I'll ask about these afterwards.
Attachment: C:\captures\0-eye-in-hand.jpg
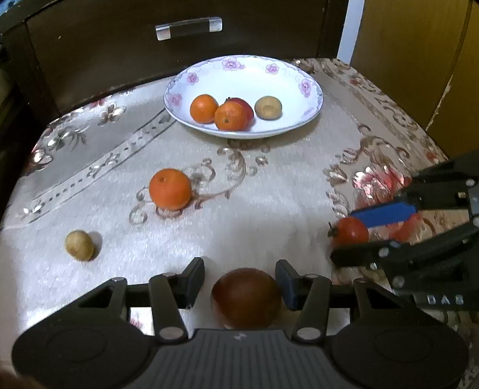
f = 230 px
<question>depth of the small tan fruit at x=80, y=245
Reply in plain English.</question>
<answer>I'd say 14.7 centimeters.</answer>
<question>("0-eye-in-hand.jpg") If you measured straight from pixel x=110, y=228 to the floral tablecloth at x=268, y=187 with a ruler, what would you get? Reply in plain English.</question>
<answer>I get 14.6 centimeters.</answer>
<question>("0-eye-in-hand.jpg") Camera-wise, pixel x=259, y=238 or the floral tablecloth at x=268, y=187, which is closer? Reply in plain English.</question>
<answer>Pixel x=259, y=238 is the nearer one.</answer>
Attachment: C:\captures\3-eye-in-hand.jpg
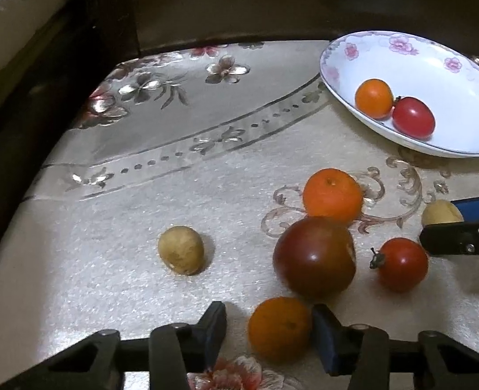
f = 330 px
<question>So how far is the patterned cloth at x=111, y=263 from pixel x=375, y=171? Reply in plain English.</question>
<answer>roughly 18.5 centimeters</answer>
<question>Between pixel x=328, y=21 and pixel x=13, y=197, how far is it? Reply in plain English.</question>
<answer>Somewhere around 33.4 centimeters.</answer>
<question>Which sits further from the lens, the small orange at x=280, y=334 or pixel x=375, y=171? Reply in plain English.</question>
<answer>Pixel x=375, y=171 is further away.</answer>
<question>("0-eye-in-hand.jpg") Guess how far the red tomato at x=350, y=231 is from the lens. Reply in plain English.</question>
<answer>Estimated at 15.4 centimeters.</answer>
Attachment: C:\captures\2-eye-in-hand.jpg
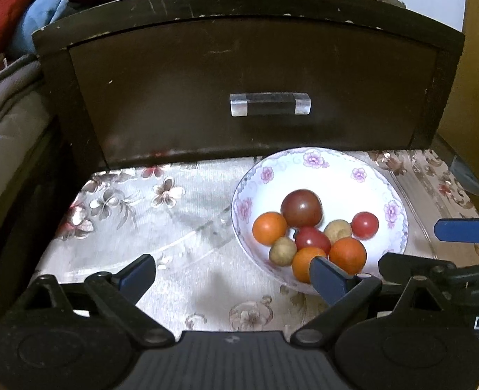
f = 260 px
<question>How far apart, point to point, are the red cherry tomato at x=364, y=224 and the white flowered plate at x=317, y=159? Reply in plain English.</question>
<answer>It's about 10.3 centimeters.</answer>
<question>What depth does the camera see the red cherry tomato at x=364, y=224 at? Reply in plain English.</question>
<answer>Roughly 23.2 centimeters from the viewpoint.</answer>
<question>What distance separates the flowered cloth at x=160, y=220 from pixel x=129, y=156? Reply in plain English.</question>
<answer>Looks like 11.2 centimeters.</answer>
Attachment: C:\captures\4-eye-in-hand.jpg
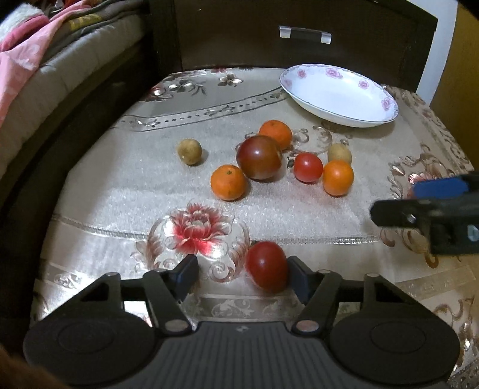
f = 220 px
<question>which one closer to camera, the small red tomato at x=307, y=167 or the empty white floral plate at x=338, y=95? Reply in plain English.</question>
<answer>That's the small red tomato.</answer>
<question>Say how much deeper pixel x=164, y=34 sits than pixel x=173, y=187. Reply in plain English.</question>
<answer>About 9.0 centimeters further away.</answer>
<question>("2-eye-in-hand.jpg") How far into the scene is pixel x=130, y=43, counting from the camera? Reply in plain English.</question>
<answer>It's about 22.1 centimeters away.</answer>
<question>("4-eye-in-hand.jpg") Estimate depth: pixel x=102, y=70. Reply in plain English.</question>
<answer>That's 22.7 centimeters.</answer>
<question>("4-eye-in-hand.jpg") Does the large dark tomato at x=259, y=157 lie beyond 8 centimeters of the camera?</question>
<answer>yes</answer>
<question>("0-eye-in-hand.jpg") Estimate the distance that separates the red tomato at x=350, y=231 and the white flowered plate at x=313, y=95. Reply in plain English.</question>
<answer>Approximately 17.1 centimeters.</answer>
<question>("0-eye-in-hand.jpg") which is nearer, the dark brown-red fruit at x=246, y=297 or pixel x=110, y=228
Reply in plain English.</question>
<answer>Closer: the dark brown-red fruit at x=246, y=297</answer>
